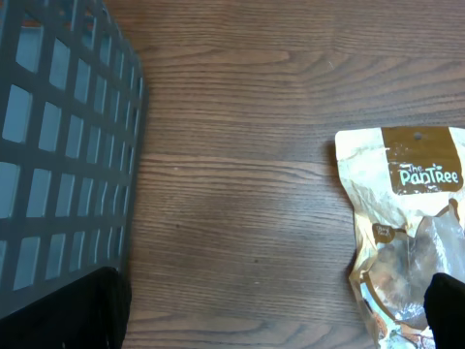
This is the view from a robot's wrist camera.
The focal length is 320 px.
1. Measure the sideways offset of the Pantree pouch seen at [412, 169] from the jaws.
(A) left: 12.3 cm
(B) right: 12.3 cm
B
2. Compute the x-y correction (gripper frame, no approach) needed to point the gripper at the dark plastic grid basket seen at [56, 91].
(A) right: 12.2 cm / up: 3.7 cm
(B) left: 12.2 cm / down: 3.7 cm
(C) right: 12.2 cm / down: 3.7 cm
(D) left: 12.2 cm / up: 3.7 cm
D
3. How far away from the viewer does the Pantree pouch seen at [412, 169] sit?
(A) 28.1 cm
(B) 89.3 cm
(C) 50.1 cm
A
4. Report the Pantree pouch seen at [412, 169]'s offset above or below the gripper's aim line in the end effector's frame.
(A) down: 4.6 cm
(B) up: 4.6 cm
A
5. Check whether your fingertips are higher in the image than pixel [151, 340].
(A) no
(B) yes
B
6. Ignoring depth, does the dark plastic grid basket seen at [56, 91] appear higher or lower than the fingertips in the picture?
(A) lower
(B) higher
B
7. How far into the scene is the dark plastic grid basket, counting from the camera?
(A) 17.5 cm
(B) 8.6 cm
A
